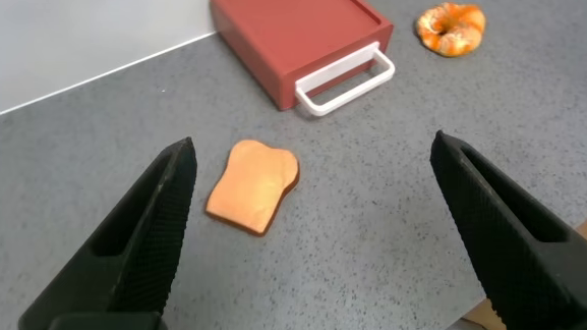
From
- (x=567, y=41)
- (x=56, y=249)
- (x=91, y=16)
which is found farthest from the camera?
(x=567, y=41)

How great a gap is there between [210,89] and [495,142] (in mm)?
434

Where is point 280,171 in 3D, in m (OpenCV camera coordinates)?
(-0.017, 0.008, 0.419)

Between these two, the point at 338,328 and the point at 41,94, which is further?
the point at 41,94

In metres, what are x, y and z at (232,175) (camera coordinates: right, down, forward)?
(-0.078, 0.013, 0.417)

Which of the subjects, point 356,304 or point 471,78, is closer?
point 356,304

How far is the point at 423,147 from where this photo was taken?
0.468 meters

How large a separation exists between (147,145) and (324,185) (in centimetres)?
25.5

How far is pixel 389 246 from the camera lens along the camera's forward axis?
40.0 centimetres

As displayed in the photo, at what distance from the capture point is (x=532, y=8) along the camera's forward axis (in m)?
0.620

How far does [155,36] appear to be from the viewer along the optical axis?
52.1 centimetres

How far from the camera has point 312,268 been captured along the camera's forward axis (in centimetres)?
38.6

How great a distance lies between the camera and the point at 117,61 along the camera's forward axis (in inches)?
20.48

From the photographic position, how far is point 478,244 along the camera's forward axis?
0.093 meters

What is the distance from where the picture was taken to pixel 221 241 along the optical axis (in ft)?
1.306

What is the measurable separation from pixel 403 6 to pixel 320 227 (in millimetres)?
463

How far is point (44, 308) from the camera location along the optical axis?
62 millimetres

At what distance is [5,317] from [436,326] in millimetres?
470

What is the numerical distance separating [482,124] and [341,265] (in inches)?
11.95

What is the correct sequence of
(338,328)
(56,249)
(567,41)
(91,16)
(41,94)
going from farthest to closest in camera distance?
(567,41), (41,94), (91,16), (56,249), (338,328)

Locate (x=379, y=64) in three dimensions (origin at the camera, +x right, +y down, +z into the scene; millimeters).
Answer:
(142, -165, 541)

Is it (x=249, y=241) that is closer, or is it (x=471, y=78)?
(x=249, y=241)

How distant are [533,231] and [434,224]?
36.0cm
